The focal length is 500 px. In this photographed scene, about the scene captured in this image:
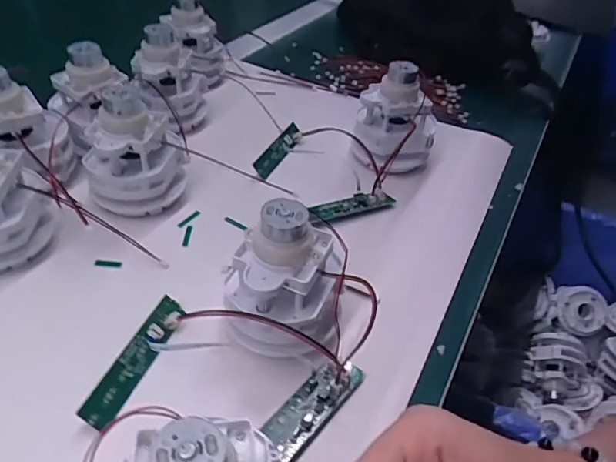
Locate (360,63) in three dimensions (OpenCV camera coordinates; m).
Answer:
(0.064, -0.203, 0.600)

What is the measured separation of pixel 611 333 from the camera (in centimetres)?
74.7

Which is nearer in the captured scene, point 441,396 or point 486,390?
point 441,396

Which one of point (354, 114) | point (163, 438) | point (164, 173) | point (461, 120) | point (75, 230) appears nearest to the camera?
point (163, 438)

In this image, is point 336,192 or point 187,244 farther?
point 336,192

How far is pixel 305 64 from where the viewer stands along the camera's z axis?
0.59m

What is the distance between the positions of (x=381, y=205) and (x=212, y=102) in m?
0.20

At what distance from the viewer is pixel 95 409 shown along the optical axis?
241 millimetres

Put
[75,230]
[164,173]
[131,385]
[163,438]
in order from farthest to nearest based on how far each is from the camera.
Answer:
1. [164,173]
2. [75,230]
3. [131,385]
4. [163,438]

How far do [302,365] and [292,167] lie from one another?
200mm

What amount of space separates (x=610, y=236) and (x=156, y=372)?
71.4 centimetres

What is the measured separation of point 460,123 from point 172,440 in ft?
1.51

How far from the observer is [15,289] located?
30.9 cm

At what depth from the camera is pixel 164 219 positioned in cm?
36.1

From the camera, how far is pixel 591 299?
0.75 m

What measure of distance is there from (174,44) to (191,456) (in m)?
0.36

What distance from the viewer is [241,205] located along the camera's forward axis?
14.23 inches

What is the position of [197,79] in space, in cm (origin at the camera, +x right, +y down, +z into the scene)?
(-10.1, -13.9, 45.4)

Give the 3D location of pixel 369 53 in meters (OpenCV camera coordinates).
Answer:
(0.079, -0.226, 0.630)

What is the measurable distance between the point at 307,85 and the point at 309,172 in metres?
0.18

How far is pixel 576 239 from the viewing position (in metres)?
0.75

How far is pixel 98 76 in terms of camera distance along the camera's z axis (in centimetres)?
37.6
